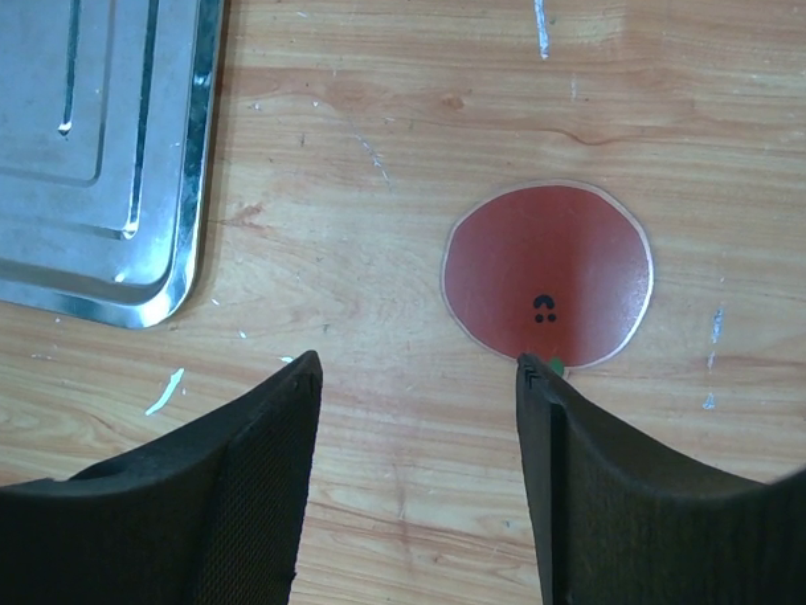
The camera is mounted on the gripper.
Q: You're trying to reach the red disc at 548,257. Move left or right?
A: Measured against the claw, the red disc at 548,257 lies right.
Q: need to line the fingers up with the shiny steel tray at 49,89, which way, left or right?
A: To reach the shiny steel tray at 49,89, the hand has to go left.
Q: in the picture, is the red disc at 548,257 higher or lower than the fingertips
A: In the picture, the red disc at 548,257 appears higher than the fingertips.
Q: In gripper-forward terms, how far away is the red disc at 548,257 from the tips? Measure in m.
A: In the gripper's forward direction, the gap from the tips to the red disc at 548,257 measures 0.088m.
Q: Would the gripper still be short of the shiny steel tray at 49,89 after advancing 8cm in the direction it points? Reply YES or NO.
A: YES.
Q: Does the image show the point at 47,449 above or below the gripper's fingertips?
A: The point at 47,449 appears below the gripper's fingertips in the image.
